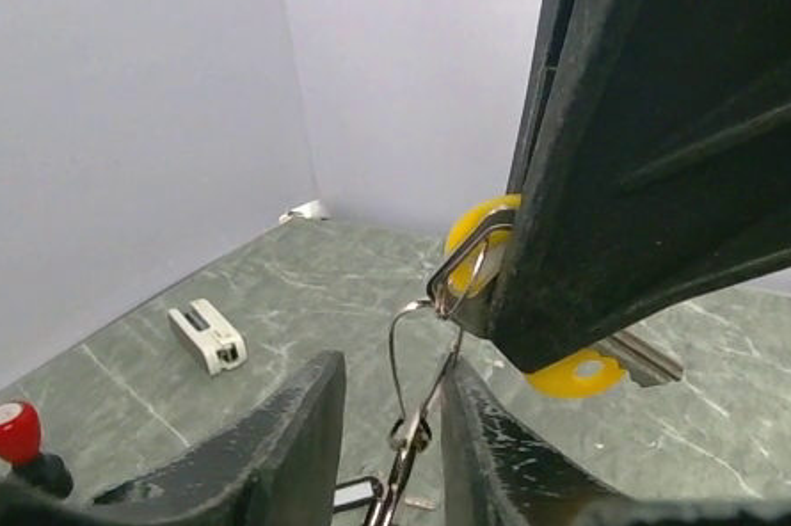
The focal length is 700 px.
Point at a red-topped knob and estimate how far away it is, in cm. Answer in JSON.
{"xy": [7, 427], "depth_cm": 45.1}
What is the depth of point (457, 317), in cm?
12.2
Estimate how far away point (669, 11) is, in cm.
8.3
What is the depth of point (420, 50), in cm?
77.3
